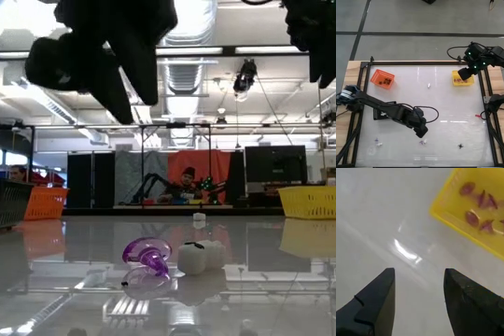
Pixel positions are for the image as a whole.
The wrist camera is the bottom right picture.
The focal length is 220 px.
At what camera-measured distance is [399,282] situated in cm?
35.5

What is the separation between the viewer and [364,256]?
1.168ft

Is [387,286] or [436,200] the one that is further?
[436,200]

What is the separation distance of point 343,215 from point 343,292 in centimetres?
12.8

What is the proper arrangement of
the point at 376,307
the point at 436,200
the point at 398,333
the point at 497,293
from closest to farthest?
the point at 376,307, the point at 436,200, the point at 497,293, the point at 398,333

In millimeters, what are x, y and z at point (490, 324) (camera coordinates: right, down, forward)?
(20, 21, 68)

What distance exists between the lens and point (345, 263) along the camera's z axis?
362mm

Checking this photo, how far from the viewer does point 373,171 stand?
336 millimetres

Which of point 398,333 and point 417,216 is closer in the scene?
point 417,216

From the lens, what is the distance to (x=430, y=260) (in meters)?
0.343

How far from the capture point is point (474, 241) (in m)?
0.275

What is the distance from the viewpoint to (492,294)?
0.268 feet

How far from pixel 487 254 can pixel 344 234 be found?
22.4cm

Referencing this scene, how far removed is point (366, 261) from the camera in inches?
14.04

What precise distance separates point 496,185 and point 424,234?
0.121 meters

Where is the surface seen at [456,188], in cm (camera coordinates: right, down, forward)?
(5.1, -8.9, 31.5)

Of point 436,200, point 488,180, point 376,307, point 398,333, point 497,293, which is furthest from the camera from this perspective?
point 398,333

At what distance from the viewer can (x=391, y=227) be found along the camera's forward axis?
0.344 meters

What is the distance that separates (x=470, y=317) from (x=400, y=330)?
0.307 metres

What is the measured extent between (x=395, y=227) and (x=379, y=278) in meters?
0.256

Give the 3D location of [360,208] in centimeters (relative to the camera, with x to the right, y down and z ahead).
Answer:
(-9.4, -6.9, 34.6)

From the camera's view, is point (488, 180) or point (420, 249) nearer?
point (488, 180)

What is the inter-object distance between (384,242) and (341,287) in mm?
107
